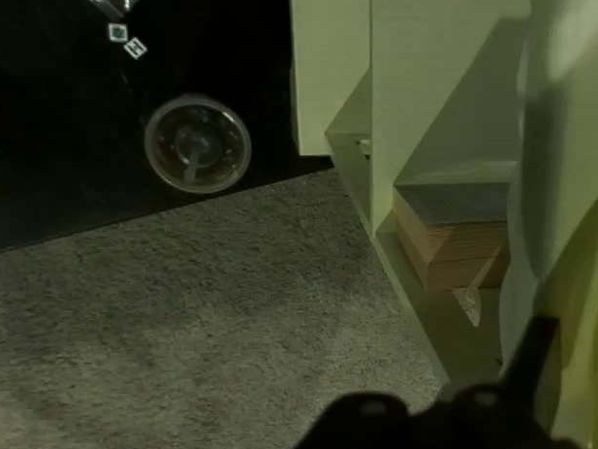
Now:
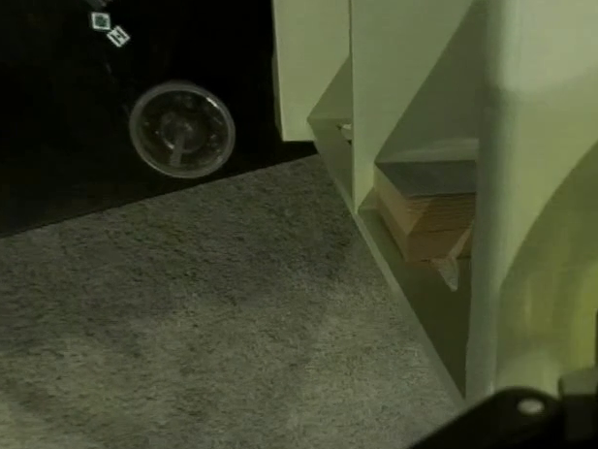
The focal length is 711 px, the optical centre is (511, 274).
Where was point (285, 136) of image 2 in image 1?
[302, 150]
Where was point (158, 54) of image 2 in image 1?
[174, 67]
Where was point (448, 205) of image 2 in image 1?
[470, 233]
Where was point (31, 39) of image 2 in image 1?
[48, 50]
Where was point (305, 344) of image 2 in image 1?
[319, 356]
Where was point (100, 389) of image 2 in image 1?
[113, 398]
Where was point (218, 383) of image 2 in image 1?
[231, 393]
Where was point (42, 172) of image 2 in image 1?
[56, 183]
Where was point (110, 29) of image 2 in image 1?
[128, 41]
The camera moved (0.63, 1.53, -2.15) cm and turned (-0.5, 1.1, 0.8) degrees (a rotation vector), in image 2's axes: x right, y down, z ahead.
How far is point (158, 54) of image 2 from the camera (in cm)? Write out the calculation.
In image 1: (174, 67)
Lens distortion: small
Without the rotation = (174, 67) rotated by (0.5, -1.1, -0.8) degrees = (153, 63)
Shift in y = 63 − 54 = 9 px, too small to triangulate
Estimated depth ≈ 79.5 cm
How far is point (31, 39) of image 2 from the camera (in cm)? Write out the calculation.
In image 1: (48, 50)
Lens distortion: small
Without the rotation = (48, 50) rotated by (0.5, -1.1, -0.8) degrees = (24, 47)
Shift in y = 47 − 39 = 8 px, too small to triangulate
Estimated depth ≈ 74.6 cm
